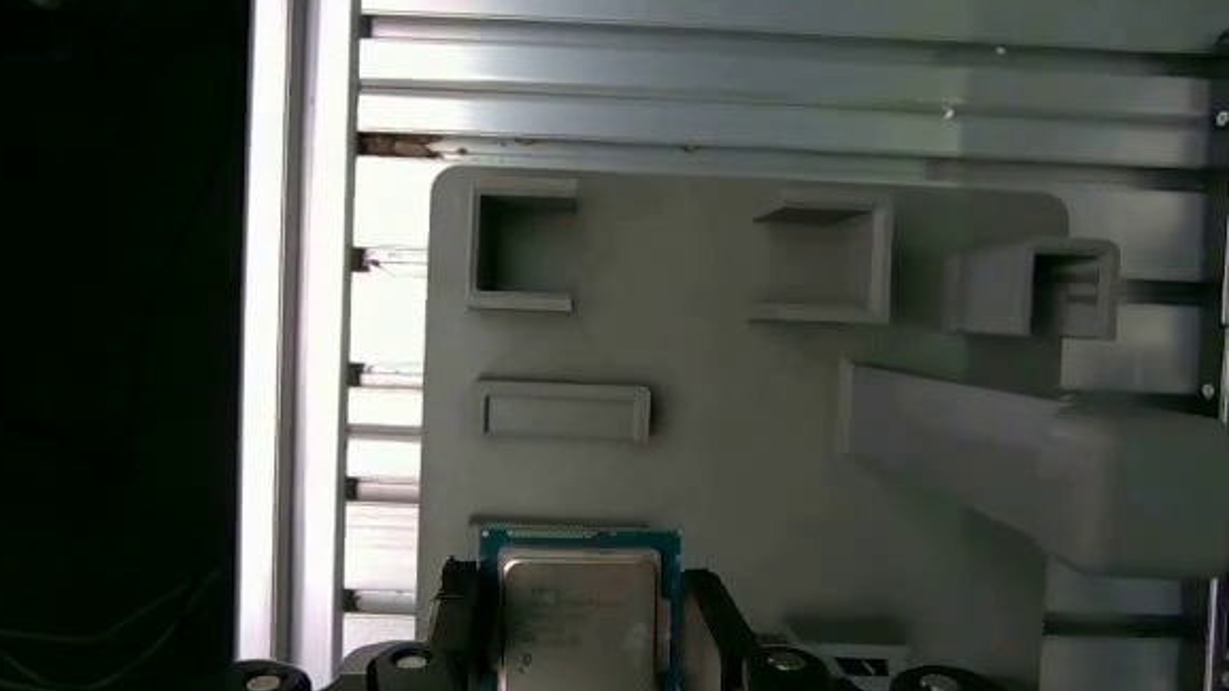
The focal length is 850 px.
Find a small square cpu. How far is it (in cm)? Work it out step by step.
Position in the image: (587, 594)
Edges: (499, 623), (671, 626)
Size in pixels = √((671 − 499)² + (626 − 623)²) = 172 px
True size ≈ 3.2 cm
Depth = focal length × true size / size in pixels = 850 × 3.2 / 172 = 15.8 cm
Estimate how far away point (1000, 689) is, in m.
0.10
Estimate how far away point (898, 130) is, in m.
0.29
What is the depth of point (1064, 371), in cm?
29.3
